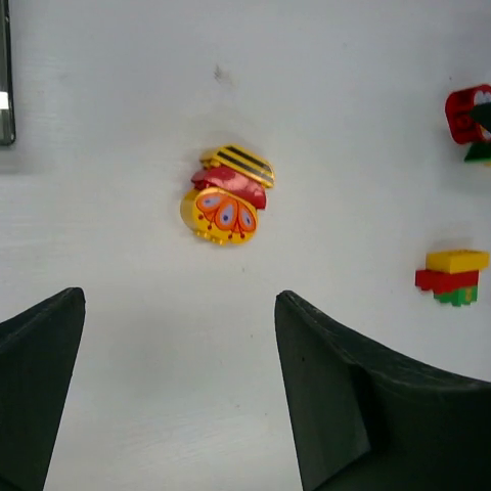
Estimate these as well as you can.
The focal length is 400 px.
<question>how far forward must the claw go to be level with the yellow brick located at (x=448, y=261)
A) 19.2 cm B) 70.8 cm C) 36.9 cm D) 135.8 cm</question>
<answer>A)</answer>
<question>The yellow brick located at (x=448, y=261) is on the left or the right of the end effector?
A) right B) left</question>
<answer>A)</answer>
